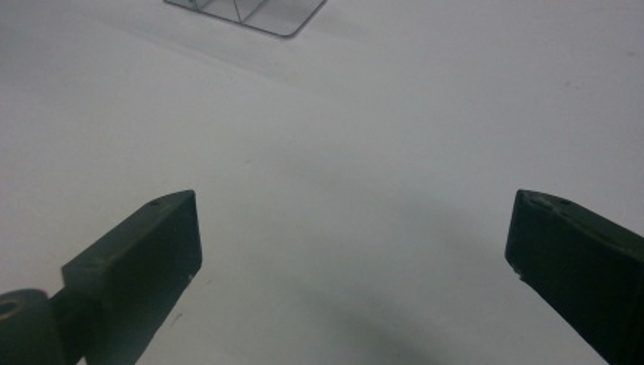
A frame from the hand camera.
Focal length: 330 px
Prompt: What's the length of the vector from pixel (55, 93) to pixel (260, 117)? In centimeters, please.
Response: 14.5 cm

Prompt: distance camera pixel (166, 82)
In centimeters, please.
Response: 21.7 cm

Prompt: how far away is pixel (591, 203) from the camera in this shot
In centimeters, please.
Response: 15.6 cm

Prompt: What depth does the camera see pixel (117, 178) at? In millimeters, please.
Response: 179 mm

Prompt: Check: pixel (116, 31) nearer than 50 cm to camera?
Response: yep

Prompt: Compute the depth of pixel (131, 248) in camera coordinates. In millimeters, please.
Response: 65 mm

